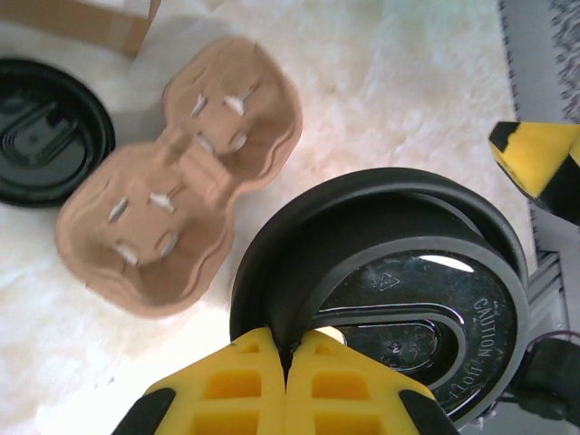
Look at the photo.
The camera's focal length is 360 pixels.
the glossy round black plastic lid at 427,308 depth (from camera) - 9 cm.
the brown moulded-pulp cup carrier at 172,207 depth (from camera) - 29 cm.
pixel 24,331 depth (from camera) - 24 cm.
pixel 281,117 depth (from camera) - 31 cm.
